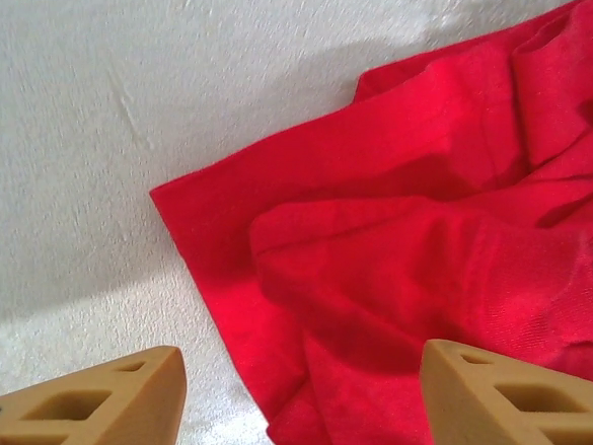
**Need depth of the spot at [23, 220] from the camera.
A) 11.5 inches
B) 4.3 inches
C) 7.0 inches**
B)

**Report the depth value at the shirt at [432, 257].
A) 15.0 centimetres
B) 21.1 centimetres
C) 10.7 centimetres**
C)

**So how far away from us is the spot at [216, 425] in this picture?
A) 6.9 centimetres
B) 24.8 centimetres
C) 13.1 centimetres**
C)

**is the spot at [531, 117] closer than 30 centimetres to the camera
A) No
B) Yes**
B)

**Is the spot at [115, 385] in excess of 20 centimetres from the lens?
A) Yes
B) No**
B)

